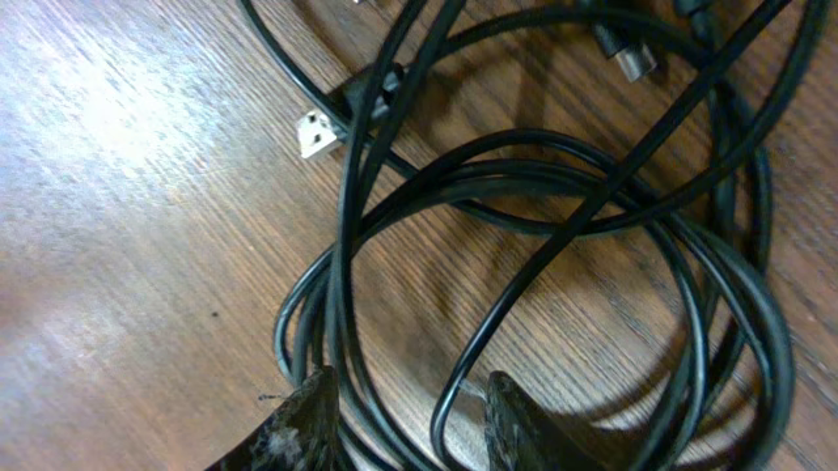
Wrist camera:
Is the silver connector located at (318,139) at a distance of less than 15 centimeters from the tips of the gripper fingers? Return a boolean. true
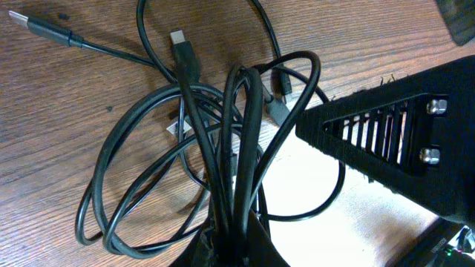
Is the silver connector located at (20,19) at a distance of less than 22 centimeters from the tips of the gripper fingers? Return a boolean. true
